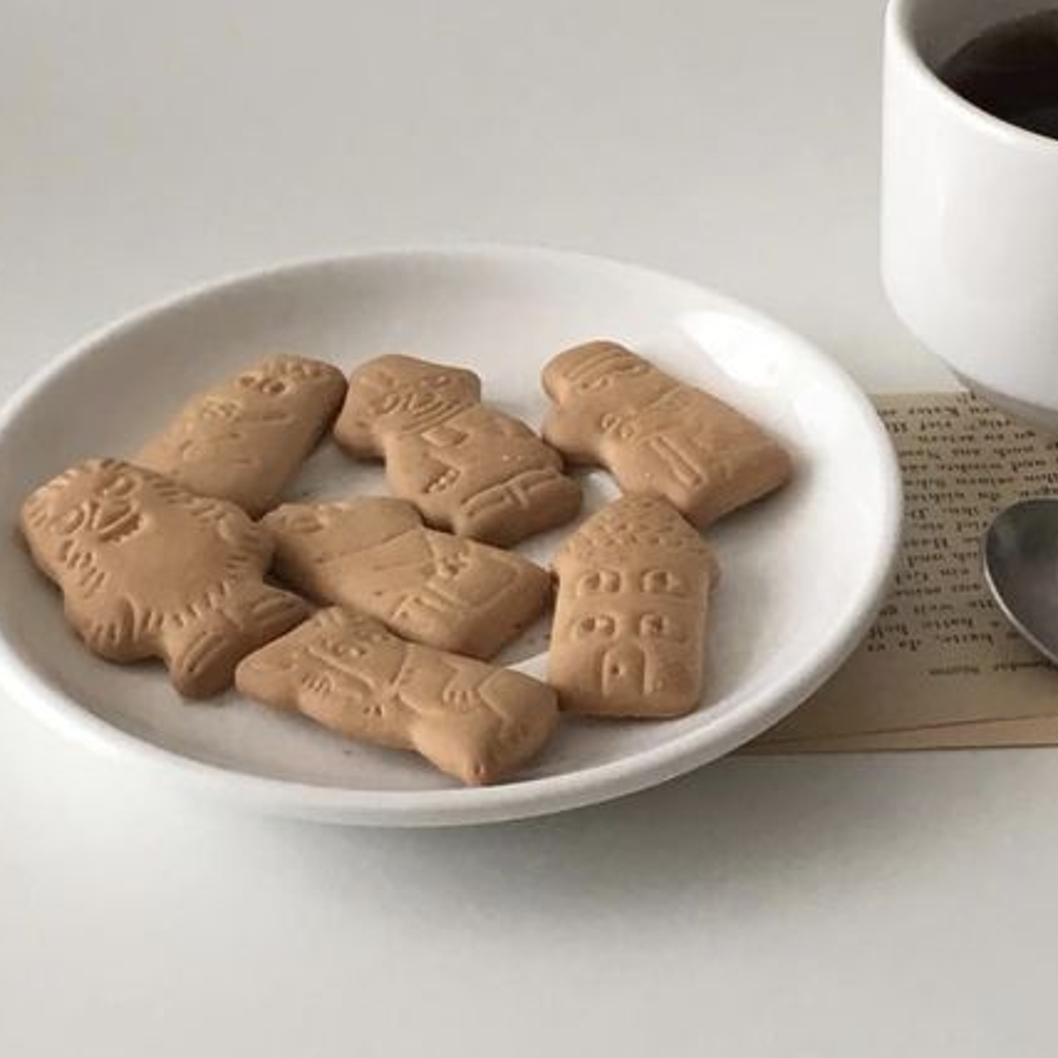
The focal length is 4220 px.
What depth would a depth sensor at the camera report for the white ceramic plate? 0.748 m
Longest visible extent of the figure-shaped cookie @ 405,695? 0.048 m
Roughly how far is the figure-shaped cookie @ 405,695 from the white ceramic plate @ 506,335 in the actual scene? 0.124 m
